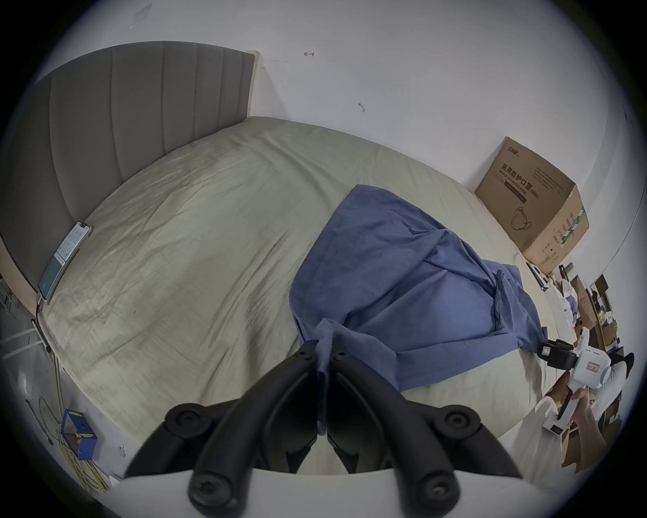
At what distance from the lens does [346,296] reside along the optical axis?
0.697 feet

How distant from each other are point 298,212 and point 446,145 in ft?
3.59

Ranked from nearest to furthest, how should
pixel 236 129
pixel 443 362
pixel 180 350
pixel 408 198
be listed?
1. pixel 180 350
2. pixel 443 362
3. pixel 408 198
4. pixel 236 129

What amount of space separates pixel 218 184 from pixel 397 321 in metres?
0.37

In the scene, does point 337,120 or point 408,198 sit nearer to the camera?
point 408,198

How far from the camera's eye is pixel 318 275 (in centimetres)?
22.9

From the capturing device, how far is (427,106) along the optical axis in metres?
0.69

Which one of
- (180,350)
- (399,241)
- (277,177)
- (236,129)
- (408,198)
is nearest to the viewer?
(180,350)

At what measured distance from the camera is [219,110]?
1.715ft

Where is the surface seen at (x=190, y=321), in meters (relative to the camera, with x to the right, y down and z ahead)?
(-0.132, 0.061, 0.153)

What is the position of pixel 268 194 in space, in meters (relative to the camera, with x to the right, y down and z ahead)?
(-0.098, -0.117, 0.319)

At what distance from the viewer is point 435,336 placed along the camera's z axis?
0.21 metres

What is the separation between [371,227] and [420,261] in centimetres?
9.7

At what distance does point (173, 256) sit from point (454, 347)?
14.87 inches

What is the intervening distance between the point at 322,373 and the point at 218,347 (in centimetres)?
11.7

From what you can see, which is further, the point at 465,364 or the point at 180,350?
the point at 465,364

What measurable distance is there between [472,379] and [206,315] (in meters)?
0.34

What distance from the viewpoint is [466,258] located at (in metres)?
0.31

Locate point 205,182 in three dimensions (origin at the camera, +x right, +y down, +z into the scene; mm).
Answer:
(-227, -148, 303)

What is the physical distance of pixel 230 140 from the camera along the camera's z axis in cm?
47.7

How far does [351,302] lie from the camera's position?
0.21 m

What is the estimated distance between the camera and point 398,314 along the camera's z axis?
0.21m
